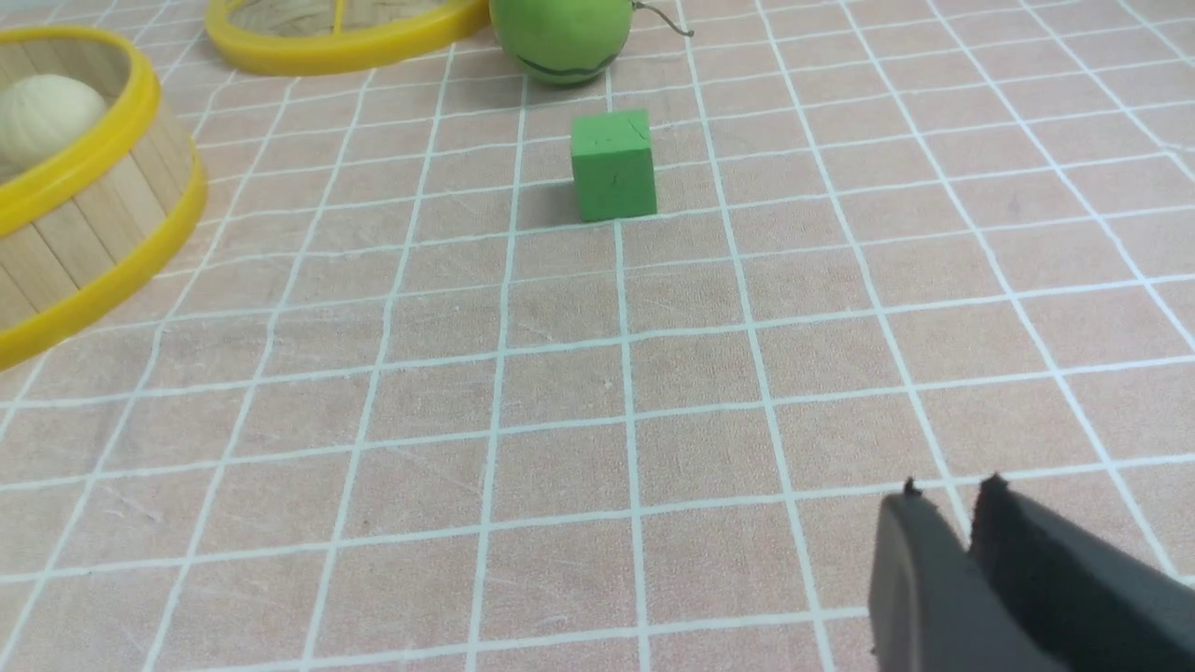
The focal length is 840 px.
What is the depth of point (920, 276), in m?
0.335
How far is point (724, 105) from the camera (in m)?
0.448
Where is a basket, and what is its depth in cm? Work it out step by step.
Location: (288, 38)
Opposite edges: (209, 38), (464, 38)
Size in the image = 464 − 209 = 255 px
Physical size ≈ 17.0 cm
Distance = focal length × physical size ÷ size in the image = 840 × 17.0 ÷ 255 = 56.0 cm
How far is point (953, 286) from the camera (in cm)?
32.9
